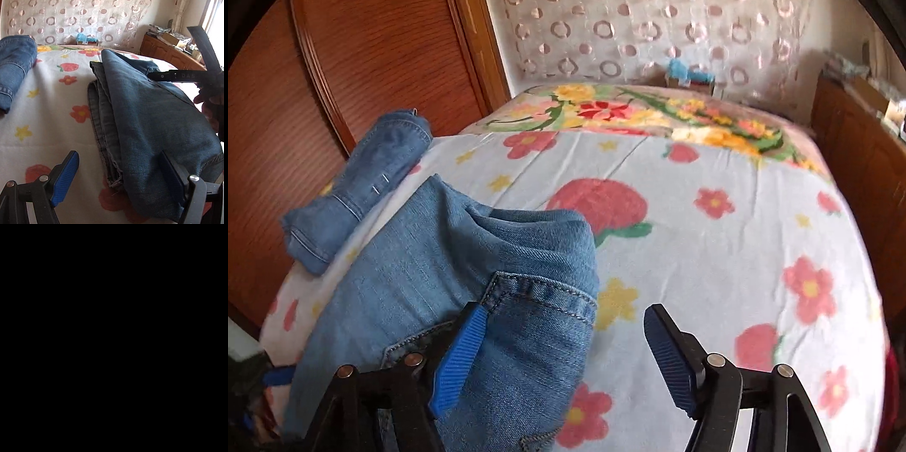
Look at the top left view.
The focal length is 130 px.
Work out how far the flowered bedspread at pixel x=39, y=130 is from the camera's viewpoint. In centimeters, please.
14.2 centimeters or so.
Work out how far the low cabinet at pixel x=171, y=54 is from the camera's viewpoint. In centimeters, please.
146.0 centimeters or so.
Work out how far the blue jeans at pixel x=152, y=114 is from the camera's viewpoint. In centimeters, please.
13.9 centimeters or so.
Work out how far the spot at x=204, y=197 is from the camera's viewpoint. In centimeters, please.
4.5 centimeters or so.
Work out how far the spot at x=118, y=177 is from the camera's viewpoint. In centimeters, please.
10.9 centimeters or so.
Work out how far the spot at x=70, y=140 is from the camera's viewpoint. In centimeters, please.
14.5 centimeters or so.
